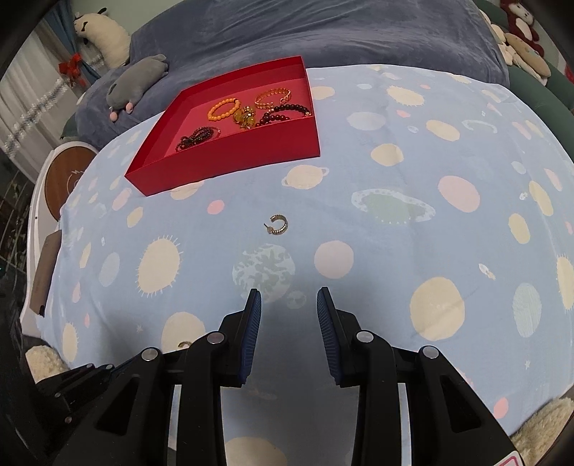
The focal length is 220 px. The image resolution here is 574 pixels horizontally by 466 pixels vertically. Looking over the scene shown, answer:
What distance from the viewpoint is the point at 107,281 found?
0.210 m

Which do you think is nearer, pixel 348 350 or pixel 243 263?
pixel 348 350

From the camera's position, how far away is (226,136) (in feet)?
0.620

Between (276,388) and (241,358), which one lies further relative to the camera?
(276,388)

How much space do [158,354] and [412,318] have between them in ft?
0.488

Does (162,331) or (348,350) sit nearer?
(348,350)

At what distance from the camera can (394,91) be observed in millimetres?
258

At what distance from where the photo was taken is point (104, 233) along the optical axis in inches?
10.13

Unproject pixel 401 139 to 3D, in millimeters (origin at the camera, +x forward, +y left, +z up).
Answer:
(206, -126, 114)

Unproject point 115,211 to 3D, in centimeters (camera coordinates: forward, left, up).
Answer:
(27.4, 27.4, 4.8)

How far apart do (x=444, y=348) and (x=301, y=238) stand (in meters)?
0.141

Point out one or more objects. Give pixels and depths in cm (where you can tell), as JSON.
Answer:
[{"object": "dark bead strand", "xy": [196, 138]}, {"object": "orange bracelet", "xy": [223, 109]}, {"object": "dark red bead bracelet", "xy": [287, 112]}, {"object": "gold chain", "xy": [273, 97]}, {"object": "cloth", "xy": [394, 150], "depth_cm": 20.0}, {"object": "red box", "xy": [230, 161], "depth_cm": 21.9}]

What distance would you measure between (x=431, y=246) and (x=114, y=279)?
0.332m

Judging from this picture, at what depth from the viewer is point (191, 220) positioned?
21.6 cm

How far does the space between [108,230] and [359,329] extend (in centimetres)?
35.3

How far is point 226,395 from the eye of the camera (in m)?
0.132

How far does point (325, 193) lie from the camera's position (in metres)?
0.193

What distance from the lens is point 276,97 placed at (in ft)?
0.996
